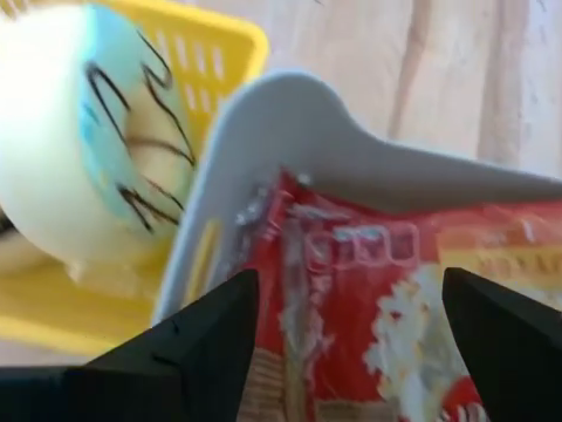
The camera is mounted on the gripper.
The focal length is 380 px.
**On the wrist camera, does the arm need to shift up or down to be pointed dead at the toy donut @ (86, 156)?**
up

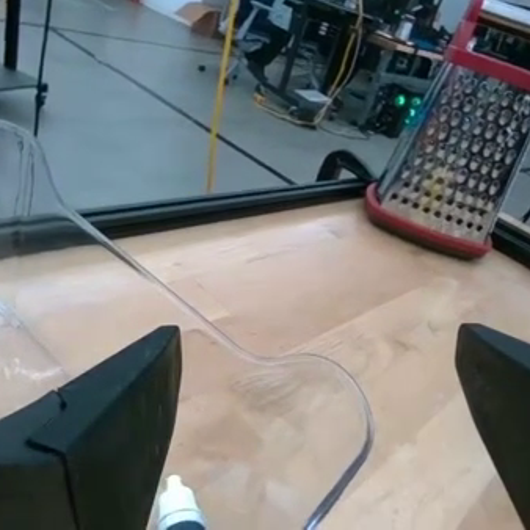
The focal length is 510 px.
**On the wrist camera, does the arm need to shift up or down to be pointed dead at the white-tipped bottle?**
down

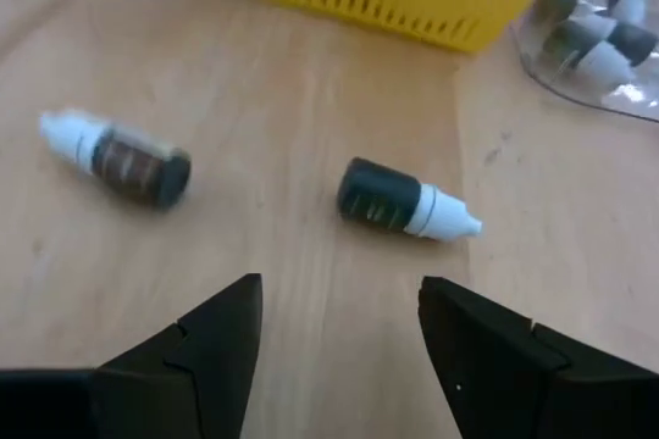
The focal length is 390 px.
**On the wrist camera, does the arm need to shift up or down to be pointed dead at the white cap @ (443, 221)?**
up

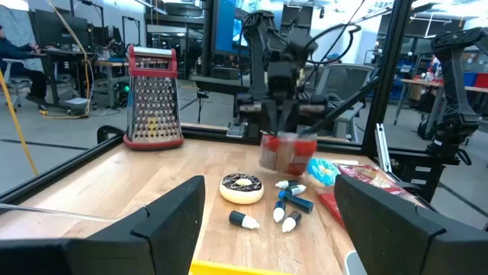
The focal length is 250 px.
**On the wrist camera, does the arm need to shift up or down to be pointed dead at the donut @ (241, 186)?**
down

